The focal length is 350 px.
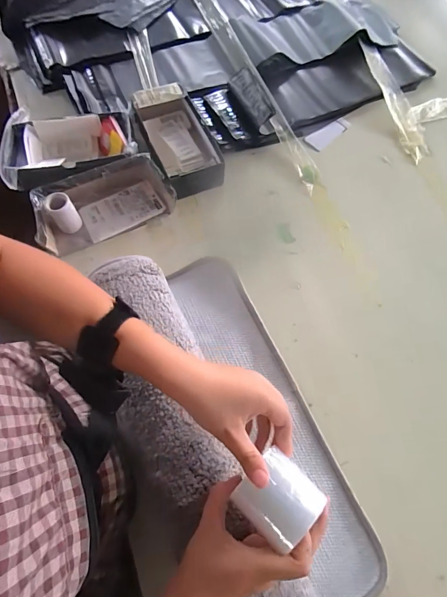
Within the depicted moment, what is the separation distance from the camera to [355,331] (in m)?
0.555

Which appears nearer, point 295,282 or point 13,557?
point 13,557

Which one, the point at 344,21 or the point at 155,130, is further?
the point at 344,21

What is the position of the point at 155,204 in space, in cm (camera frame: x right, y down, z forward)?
(-12.4, -17.0, 63.2)

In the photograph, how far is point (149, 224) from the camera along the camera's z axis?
0.627 meters

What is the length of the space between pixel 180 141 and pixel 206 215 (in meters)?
0.161

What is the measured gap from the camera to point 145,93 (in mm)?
654

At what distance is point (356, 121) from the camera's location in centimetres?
72.9

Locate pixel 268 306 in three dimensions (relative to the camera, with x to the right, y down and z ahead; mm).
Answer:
(73, 13, 567)

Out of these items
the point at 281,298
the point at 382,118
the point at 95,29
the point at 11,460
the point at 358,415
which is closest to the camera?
the point at 11,460

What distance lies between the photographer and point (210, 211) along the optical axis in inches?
25.05

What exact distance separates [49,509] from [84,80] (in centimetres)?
81.1

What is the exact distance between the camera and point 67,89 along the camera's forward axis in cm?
73.5

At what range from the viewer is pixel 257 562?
0.294 meters

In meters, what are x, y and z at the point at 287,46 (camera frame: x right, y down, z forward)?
(0.150, -0.587, 0.809)

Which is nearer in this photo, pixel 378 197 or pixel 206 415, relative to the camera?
pixel 206 415

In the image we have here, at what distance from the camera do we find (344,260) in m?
0.607

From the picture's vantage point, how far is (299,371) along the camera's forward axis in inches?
20.88

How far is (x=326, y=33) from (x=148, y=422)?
0.927 metres

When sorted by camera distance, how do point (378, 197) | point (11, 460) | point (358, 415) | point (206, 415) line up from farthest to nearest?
1. point (378, 197)
2. point (358, 415)
3. point (206, 415)
4. point (11, 460)

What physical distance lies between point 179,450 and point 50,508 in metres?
0.139

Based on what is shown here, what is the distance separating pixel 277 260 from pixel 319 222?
118 millimetres

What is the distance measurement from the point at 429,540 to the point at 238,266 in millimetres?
463
